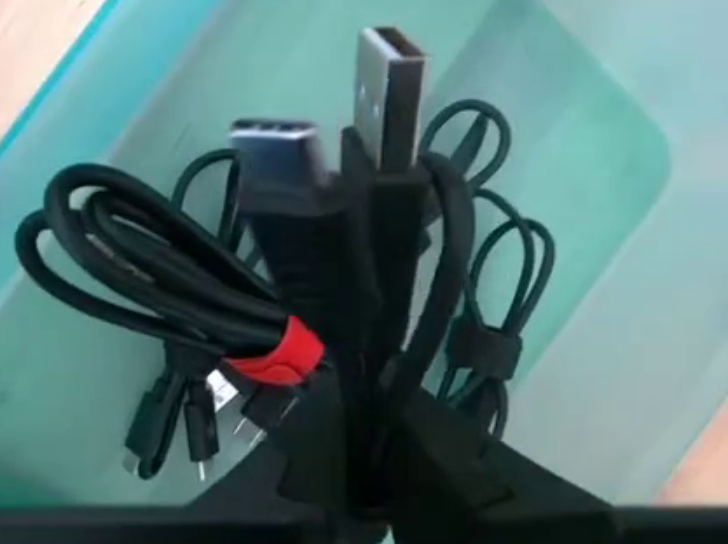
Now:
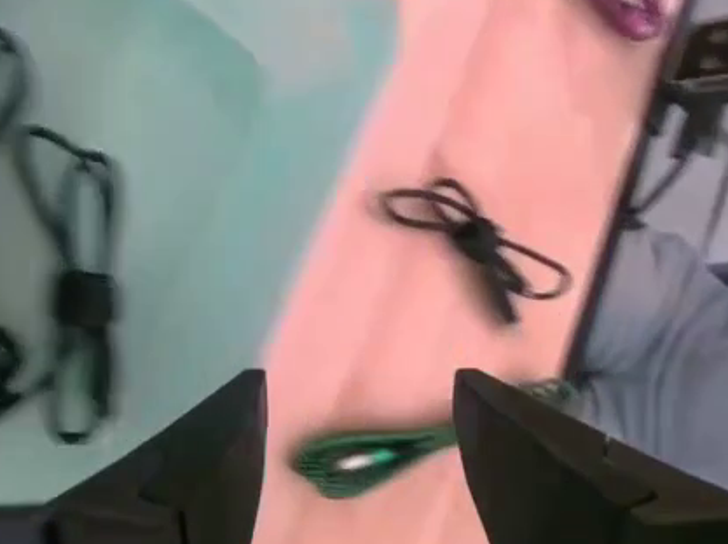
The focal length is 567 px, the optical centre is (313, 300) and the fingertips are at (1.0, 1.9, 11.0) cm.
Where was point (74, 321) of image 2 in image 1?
[466, 363]
